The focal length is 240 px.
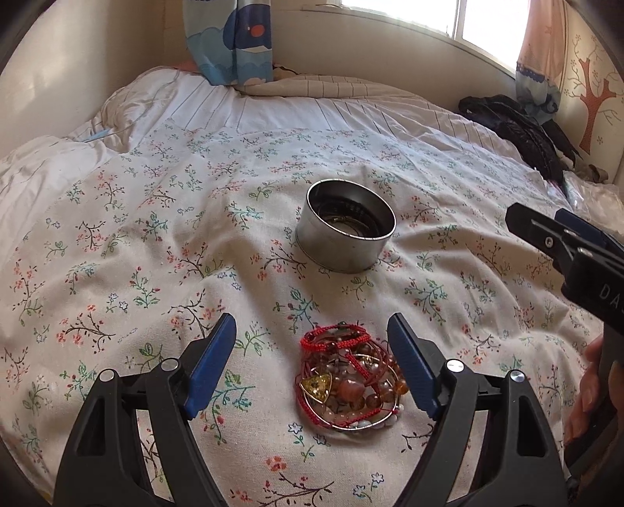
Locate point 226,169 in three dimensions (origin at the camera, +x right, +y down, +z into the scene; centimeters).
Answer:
(-14.0, -14.1, 36.6)

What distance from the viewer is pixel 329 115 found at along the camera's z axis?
60.7 centimetres

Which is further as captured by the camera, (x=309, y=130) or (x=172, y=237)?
(x=309, y=130)

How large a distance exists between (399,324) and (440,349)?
11.7 centimetres

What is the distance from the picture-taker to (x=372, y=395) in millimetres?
142

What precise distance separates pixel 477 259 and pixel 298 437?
0.894 ft

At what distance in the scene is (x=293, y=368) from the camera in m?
0.166

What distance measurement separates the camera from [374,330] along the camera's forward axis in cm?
19.7

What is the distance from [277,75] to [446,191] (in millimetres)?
823

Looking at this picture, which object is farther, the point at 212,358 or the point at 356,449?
the point at 356,449

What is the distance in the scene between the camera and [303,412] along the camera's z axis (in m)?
0.136

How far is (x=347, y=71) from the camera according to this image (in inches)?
32.21

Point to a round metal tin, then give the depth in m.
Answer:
[345,242], 0.213 m

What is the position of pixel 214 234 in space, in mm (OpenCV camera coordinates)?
(-105, -21, 251)

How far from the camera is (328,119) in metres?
0.585

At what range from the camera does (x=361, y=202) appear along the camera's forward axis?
284 millimetres

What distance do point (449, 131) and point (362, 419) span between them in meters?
0.850

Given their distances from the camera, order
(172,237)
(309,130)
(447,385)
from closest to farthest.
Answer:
1. (447,385)
2. (172,237)
3. (309,130)
